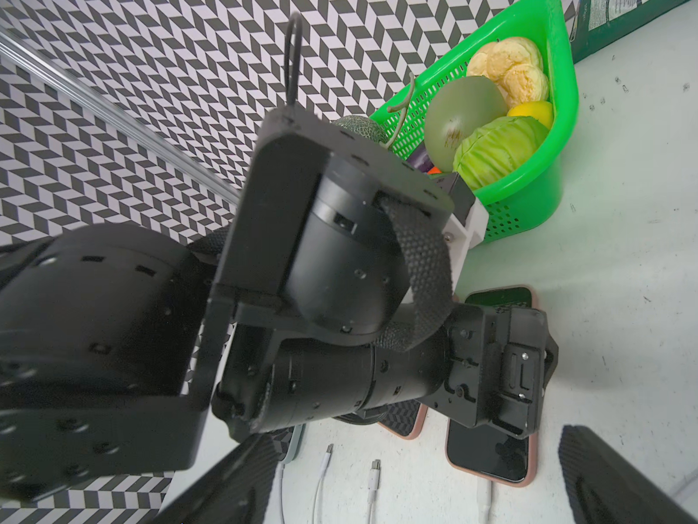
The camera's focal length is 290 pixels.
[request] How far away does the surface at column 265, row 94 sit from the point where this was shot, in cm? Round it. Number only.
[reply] 62
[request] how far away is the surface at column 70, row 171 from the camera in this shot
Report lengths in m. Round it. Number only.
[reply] 0.70
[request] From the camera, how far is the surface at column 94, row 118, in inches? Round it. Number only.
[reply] 28
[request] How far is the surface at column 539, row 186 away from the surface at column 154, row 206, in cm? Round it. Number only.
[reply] 85
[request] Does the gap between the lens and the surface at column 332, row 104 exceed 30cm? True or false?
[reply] true
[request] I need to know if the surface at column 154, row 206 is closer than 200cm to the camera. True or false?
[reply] true
